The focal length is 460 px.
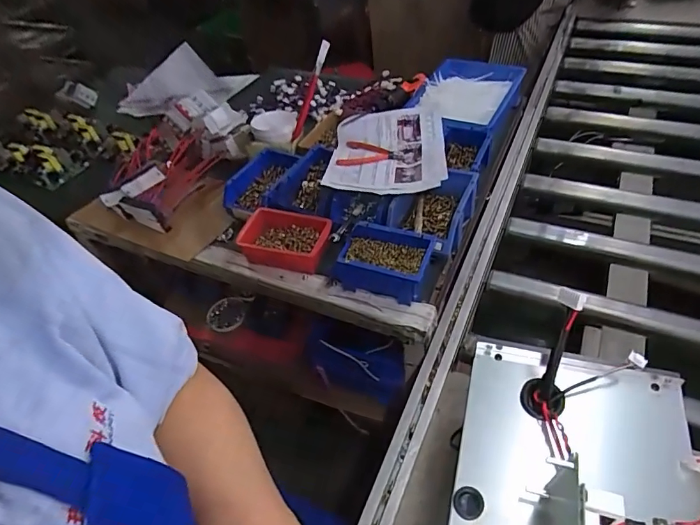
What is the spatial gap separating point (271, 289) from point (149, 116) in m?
0.90

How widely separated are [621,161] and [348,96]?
68.8cm

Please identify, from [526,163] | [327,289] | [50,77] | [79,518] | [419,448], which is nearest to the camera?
[79,518]

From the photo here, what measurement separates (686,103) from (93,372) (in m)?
1.39

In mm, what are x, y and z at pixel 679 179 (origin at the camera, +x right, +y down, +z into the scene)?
(731, -185, 972)

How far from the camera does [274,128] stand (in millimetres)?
999

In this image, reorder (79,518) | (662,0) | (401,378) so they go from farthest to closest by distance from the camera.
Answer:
1. (662,0)
2. (401,378)
3. (79,518)

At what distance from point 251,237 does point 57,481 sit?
687 mm

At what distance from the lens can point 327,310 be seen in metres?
0.77

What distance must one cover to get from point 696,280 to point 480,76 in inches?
36.15

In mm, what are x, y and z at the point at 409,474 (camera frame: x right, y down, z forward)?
(77, 270, 582)

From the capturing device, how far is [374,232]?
776 millimetres

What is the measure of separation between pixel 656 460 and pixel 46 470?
19.57 inches

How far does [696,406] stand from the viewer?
1.955ft

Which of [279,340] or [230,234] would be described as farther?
[279,340]

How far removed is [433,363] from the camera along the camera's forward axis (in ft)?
2.22

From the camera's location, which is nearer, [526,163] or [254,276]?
[254,276]

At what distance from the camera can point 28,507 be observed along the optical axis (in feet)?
0.62

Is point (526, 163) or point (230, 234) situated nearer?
point (230, 234)

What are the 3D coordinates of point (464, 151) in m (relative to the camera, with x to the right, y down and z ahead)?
(0.240, -0.232, 0.947)

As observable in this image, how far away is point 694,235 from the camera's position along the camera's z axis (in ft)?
3.60

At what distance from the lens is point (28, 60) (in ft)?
5.52

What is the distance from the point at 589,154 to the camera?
1.01 m
